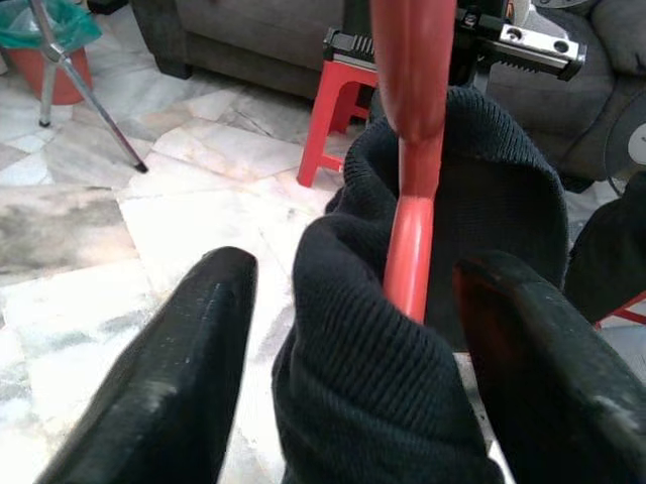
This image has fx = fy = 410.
1. I'd like to know how much farther the surface at (10, 21) is than the surface at (402, 57) from where the camera is.
[A] 15.6cm [B] 59.0cm [C] 114.5cm [D] 30.4cm
C
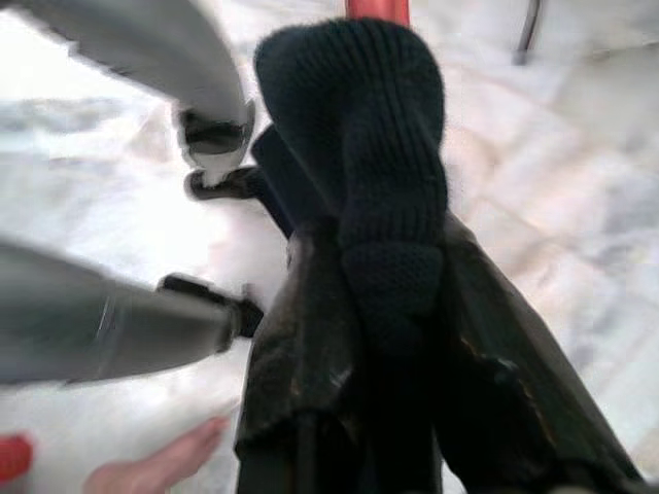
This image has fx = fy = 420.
2. I'd like to know how much farther the surface at (16, 172) is than the surface at (360, 210) from where the camera is.
[A] 43.4cm [B] 257.0cm [C] 78.6cm [D] 142.1cm
C
